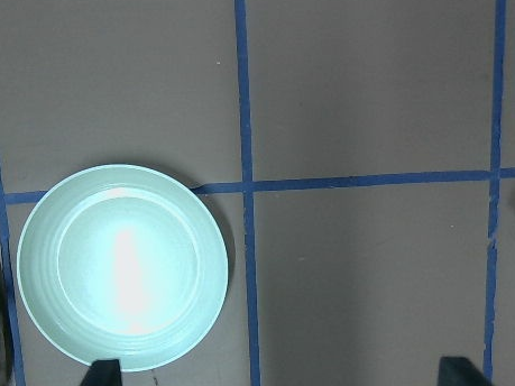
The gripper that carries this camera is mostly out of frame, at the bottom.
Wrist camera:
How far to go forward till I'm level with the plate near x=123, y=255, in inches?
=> Approx. 13.5 inches.
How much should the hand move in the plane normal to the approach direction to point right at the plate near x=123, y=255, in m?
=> Left 0.132 metres, down 0.046 metres.
